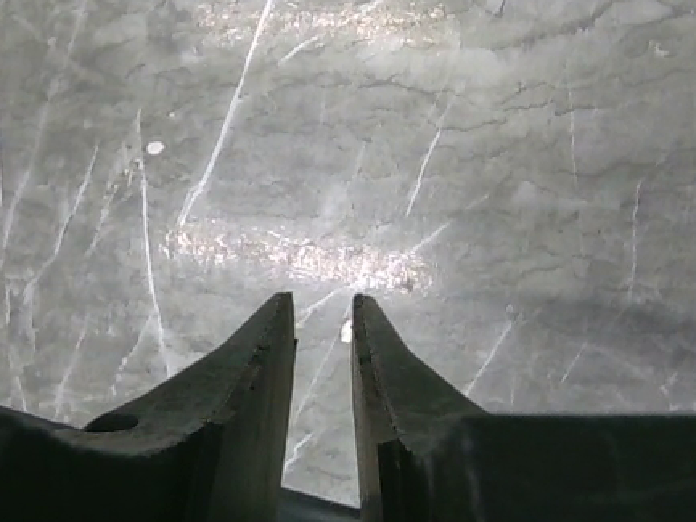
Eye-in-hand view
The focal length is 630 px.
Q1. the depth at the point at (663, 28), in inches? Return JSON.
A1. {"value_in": 7.2}

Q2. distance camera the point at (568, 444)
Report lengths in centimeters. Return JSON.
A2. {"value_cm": 3.4}

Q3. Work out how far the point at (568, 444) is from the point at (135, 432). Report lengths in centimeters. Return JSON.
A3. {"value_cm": 5.2}

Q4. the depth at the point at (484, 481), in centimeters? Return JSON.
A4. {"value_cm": 3.2}

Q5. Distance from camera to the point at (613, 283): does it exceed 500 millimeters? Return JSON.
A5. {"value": false}

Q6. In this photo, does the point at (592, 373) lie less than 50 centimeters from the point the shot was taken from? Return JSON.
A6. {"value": true}

